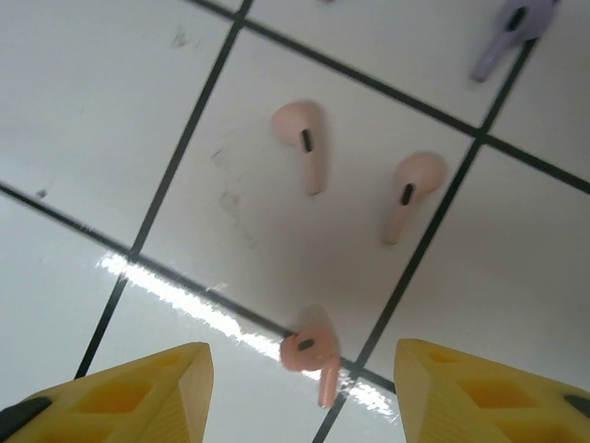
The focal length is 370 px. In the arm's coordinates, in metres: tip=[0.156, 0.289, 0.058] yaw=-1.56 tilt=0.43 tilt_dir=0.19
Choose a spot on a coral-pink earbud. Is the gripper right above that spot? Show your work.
Coral-pink earbud: at (312, 353)
Spot straight below the gripper: (311, 309)
Error right in the picture ≈ 0.001 m
Error up in the picture ≈ -0.013 m
Picture right, in the arm's axes = (cos(yaw), sin(yaw)) = (cos(-1.56), sin(-1.56)) = (0.011, -1.000)
Picture up, in the arm's axes = (-sin(yaw), cos(yaw)) = (1.000, 0.011)
Move = error right × picture right + error up × picture up = 0.001 × (0.011, -1.000) + (-0.013) × (1.000, 0.011) = (-0.013, -0.001) m
New position = tip + move = (0.156, 0.289) + (-0.013, -0.001) = (0.143, 0.288) m
Length of the move = √((-0.013)² + (-0.001)²) = 0.013 m
Lined up (within 0.02 m)? 0.013 < 0.02, so yes
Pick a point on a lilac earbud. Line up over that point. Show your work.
Lilac earbud: at (512, 32)
Spot straight below the gripper: (311, 309)
Error right in the picture ≈ 0.068 m
Error up in the picture ≈ 0.095 m
Picture right, in the arm's axes = (cos(yaw), sin(yaw)) = (cos(-1.56), sin(-1.56)) = (0.011, -1.000)
Picture up, in the arm's axes = (-sin(yaw), cos(yaw)) = (1.000, 0.011)
Move = error right × picture right + error up × picture up = 0.068 × (0.011, -1.000) + 0.095 × (1.000, 0.011) = (0.096, -0.067) m
New position = tip + move = (0.156, 0.289) + (0.096, -0.067) = (0.252, 0.222) m
Length of the move = √(0.096² + (-0.067)²) = 0.117 m
Already lined up (within 0.02 m)? 0.117 ≥ 0.02, so no
